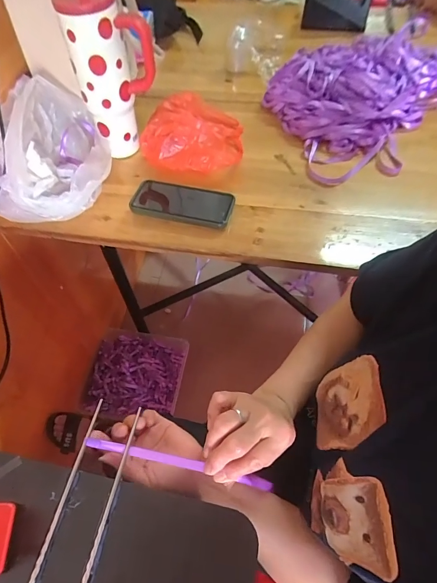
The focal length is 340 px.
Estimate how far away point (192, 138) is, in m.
0.585
